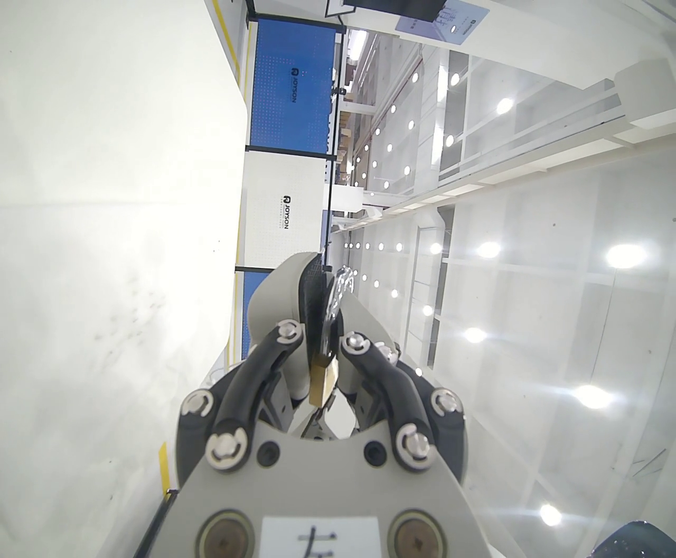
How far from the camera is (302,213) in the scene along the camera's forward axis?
2.92 metres

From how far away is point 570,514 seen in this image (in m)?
3.10

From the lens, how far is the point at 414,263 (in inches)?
253.66

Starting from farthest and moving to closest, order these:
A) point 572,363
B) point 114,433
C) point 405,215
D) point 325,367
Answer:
point 405,215
point 572,363
point 114,433
point 325,367

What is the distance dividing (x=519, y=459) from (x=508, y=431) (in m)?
0.43

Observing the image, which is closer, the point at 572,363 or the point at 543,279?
the point at 572,363

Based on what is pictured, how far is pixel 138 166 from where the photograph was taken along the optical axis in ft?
0.72

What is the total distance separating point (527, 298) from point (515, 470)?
2.88 m

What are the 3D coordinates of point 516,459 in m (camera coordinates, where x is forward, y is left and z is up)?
(3.908, -3.099, -2.959)

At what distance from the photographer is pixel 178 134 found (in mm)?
282

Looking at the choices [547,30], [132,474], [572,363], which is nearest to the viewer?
[132,474]

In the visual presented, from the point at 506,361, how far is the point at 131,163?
529.1cm

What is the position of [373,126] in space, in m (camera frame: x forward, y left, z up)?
(7.375, -1.324, 4.559)

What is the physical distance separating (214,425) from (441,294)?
619.9cm

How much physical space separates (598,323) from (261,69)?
16.677 ft

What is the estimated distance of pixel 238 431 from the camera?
0.06m

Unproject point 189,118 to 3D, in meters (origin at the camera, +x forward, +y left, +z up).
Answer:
(0.302, 0.173, 0.200)

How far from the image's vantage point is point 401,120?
6508mm

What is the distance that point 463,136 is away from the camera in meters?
4.84

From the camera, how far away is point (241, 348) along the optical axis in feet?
10.77

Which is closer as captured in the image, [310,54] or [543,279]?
[310,54]

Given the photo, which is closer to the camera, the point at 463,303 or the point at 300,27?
the point at 300,27

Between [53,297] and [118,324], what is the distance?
0.07 metres
